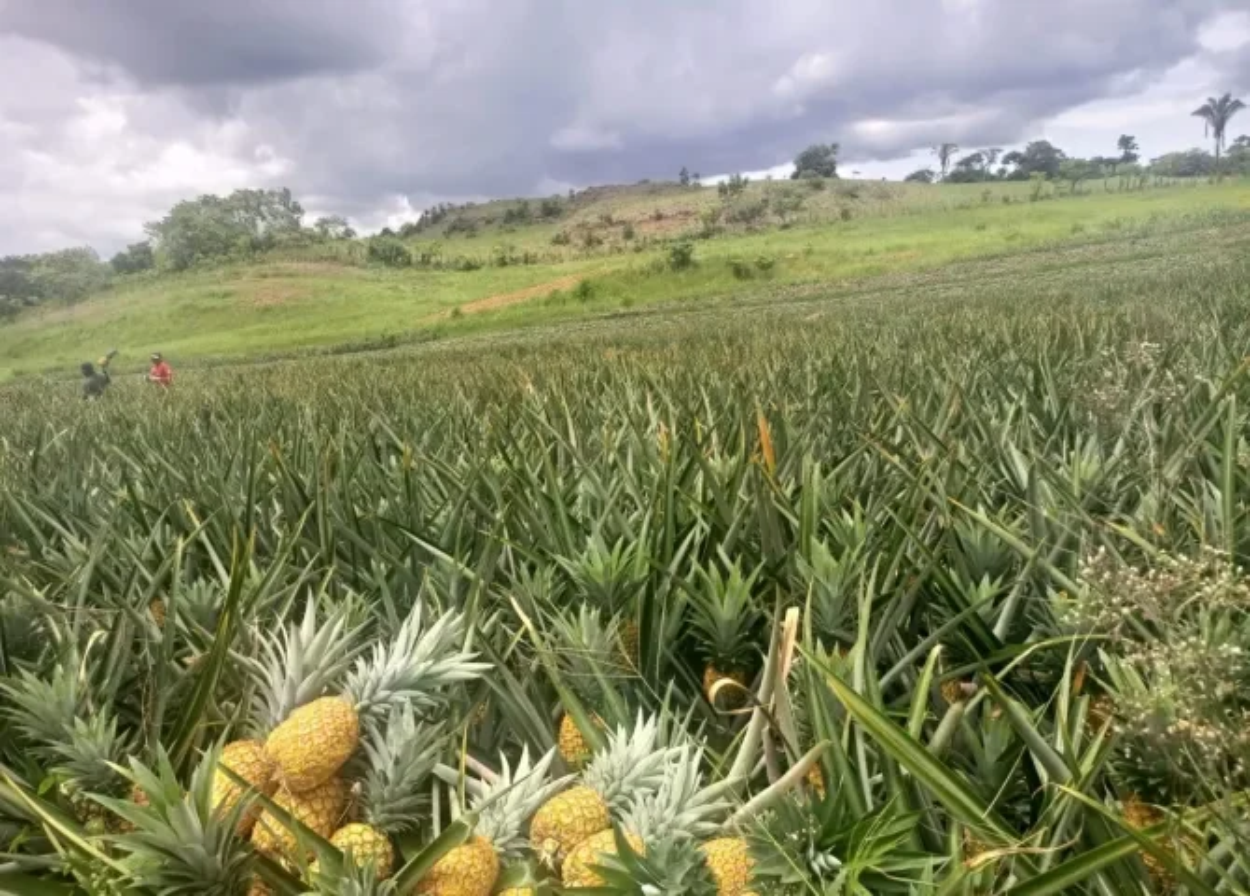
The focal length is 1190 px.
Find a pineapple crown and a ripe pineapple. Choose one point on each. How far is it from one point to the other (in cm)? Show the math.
Pineapple crown: pixel (413, 665), depth ≈ 157.2 cm
Ripe pineapple: pixel (361, 697), depth ≈ 155.1 cm
Gap across the image ≈ 7.5 cm
Depth gap = 157.2 - 155.1 = 2.1 cm
Distance = √(gap across the image² + depth gap²) = √(7.5² + 2.1²) = 7.8 cm
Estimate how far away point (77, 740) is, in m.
1.534
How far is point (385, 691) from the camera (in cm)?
154.8
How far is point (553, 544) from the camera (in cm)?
226.0
